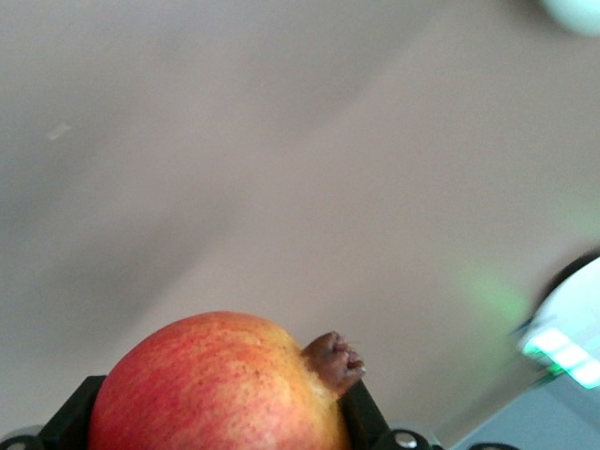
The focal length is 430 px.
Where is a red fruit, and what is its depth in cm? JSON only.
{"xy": [218, 403], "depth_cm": 11.5}
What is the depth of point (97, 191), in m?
0.267
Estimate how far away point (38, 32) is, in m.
0.213
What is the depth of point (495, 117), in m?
0.341
